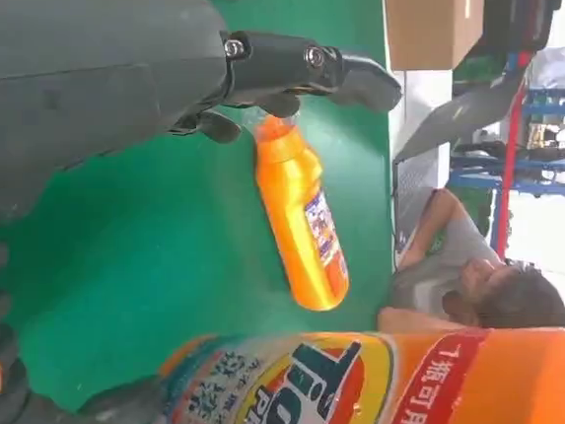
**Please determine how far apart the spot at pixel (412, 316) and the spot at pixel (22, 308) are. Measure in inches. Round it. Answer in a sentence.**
I'd say 29 in.

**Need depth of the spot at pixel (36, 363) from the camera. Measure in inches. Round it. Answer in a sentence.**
I'd estimate 12 in.

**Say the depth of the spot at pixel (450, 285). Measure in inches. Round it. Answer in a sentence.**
That's 35 in.

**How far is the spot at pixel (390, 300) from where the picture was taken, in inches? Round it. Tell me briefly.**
Maybe 36 in.

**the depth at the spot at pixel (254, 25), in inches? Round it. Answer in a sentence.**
Its depth is about 18 in.

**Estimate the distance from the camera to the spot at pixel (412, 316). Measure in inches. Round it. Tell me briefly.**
Approximately 34 in.

